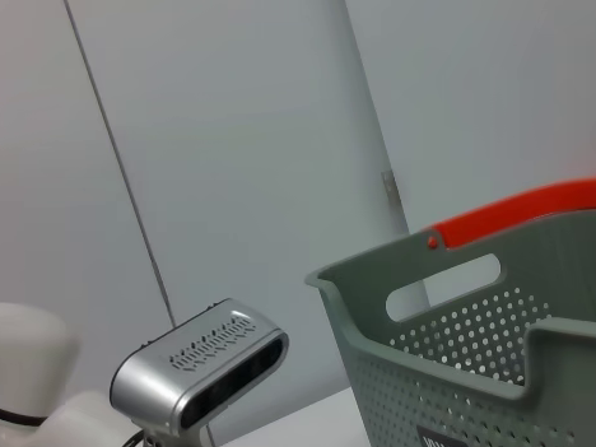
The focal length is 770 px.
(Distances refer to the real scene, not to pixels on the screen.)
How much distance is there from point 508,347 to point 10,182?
51.6 cm

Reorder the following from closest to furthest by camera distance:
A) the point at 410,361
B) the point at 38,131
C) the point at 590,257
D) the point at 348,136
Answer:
1. the point at 410,361
2. the point at 590,257
3. the point at 38,131
4. the point at 348,136

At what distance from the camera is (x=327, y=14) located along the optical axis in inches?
35.75

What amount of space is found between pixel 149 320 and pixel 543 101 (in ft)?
1.540

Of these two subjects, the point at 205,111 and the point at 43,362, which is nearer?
the point at 43,362

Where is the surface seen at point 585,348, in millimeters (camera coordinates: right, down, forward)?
(111, 48, 299)

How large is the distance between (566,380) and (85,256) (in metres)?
0.613

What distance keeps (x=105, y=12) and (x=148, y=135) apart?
0.136 metres

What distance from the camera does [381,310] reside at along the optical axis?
0.611 m

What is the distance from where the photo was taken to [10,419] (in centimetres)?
49.8

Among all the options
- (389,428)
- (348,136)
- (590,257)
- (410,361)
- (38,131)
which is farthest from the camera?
(348,136)

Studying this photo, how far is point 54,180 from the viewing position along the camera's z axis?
0.815m

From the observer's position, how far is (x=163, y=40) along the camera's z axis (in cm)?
84.8

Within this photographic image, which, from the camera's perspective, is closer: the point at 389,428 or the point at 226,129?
the point at 389,428

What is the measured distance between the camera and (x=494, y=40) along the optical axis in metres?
0.706

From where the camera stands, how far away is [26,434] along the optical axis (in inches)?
19.58

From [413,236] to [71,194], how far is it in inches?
15.29

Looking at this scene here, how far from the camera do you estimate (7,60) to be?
795 millimetres

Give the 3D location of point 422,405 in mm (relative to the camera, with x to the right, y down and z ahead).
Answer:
(71, 104, 440)

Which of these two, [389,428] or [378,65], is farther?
[378,65]

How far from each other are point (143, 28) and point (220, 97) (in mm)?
110

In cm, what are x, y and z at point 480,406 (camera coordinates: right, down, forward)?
(9.0, 9.1, 38.0)

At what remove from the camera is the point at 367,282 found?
60.3cm
